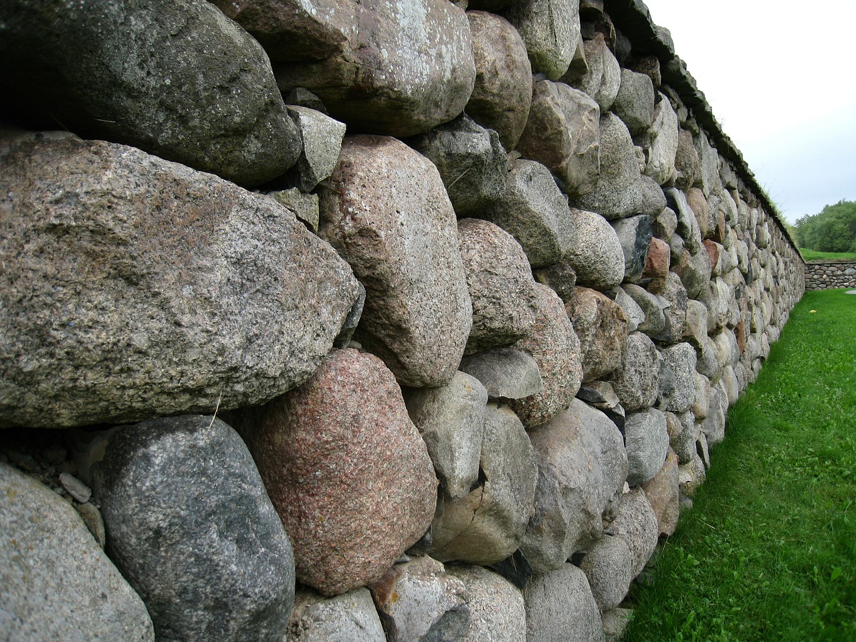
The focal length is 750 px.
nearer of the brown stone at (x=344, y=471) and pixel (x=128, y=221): pixel (x=128, y=221)
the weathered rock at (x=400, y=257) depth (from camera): 134.2 cm
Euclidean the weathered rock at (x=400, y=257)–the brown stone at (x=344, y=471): 38.8 cm
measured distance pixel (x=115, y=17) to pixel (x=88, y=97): 10.9 cm
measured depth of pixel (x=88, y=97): 99.0 cm
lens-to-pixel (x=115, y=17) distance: 97.3 cm
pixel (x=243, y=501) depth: 107.6 cm
